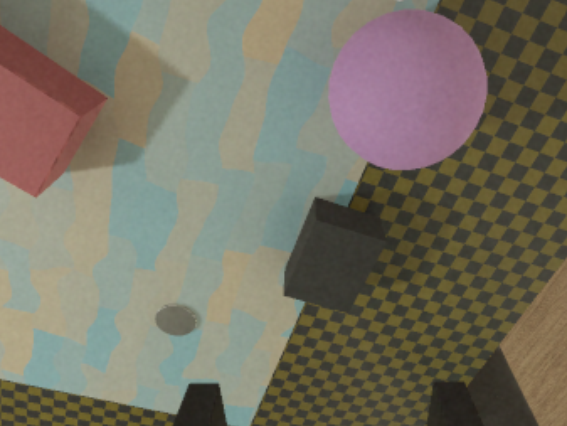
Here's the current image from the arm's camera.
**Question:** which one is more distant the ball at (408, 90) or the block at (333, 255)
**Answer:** block

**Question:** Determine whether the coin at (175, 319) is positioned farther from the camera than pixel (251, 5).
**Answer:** Yep.

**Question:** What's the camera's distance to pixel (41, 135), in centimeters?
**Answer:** 18.0

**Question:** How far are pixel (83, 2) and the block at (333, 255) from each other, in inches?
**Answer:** 5.8

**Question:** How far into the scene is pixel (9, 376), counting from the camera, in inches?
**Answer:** 11.5

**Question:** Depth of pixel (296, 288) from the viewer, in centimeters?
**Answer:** 21.8

